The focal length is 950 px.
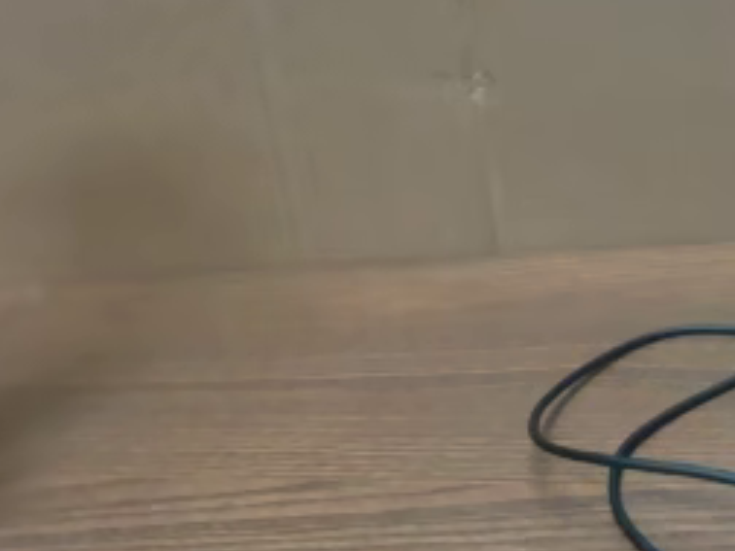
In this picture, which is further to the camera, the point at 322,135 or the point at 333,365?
the point at 322,135

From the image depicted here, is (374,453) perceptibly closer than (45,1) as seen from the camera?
Yes

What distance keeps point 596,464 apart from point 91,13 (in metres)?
0.481

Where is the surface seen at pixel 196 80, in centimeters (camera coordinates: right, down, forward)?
(-11.8, -13.7, 67.5)

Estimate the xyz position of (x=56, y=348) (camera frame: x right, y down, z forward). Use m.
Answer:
(-0.212, 0.050, 0.663)

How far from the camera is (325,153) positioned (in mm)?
666

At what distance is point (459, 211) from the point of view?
65.0 cm

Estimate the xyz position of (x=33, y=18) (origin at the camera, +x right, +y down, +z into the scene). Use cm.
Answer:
(-23.9, -18.4, 69.9)

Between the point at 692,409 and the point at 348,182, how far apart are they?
1.028ft

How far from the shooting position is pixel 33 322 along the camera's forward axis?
71.9 cm

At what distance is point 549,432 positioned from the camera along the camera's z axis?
0.444 m

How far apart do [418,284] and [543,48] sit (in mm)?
172

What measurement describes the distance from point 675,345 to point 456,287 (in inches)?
6.49

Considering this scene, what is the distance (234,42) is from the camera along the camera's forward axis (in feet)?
2.148

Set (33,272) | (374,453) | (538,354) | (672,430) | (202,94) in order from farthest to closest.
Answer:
(33,272) > (202,94) > (538,354) > (374,453) > (672,430)

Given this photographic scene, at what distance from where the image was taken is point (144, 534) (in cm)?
44.1

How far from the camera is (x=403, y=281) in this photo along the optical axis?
64.3 cm

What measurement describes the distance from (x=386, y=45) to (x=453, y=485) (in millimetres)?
315

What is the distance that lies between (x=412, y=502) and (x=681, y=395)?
14.2cm

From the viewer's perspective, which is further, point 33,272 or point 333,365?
point 33,272

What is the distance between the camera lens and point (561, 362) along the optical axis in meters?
0.502

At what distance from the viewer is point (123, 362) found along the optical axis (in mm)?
619

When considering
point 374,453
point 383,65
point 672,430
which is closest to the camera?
point 672,430
